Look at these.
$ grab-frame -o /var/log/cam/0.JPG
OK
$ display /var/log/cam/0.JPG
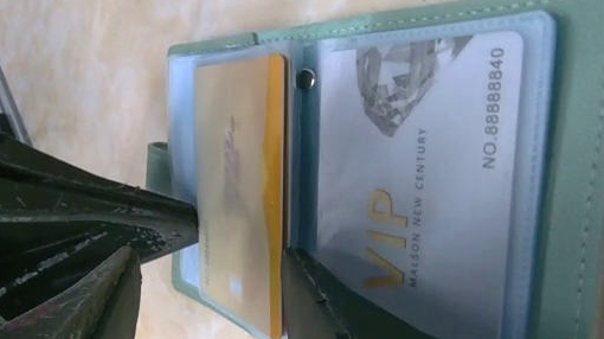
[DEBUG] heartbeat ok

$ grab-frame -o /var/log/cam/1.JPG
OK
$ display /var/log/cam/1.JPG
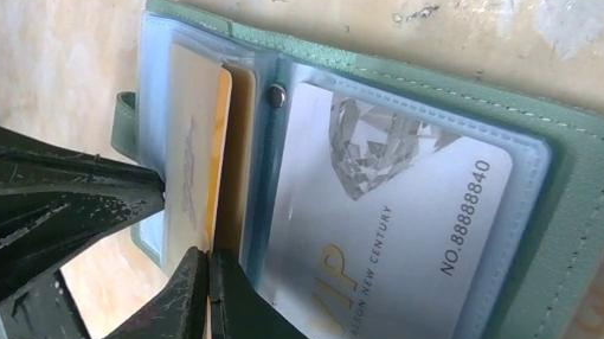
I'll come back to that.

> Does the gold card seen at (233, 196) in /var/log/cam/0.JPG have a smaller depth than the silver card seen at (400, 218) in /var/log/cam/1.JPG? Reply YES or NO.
NO
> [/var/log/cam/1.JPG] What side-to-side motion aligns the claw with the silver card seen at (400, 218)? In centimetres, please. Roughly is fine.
right by 4 centimetres
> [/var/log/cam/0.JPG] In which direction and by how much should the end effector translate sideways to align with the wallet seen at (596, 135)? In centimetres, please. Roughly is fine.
right by 7 centimetres
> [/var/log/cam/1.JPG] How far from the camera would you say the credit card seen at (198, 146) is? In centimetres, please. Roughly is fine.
16 centimetres
